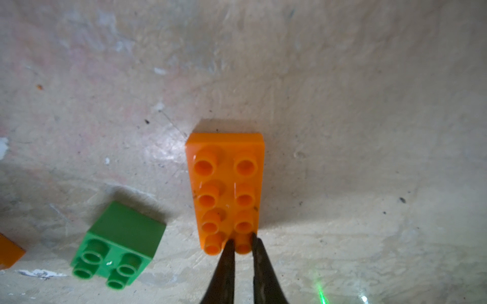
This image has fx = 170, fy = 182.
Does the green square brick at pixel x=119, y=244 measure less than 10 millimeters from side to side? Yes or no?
No
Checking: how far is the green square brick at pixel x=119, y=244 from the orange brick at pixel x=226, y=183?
Around 60 millimeters
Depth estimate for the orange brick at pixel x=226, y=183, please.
Around 75 millimeters
